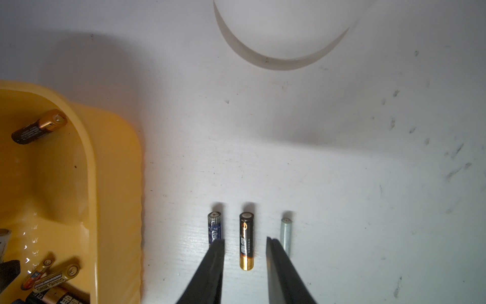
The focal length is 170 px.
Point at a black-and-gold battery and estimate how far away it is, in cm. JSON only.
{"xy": [247, 215], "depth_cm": 16.2}
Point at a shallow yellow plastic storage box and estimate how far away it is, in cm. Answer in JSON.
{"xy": [71, 176], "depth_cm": 18.1}
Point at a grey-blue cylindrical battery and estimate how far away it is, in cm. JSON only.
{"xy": [215, 215], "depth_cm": 16.4}
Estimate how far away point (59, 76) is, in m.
0.177
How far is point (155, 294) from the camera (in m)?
0.187
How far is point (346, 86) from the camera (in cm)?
15.4
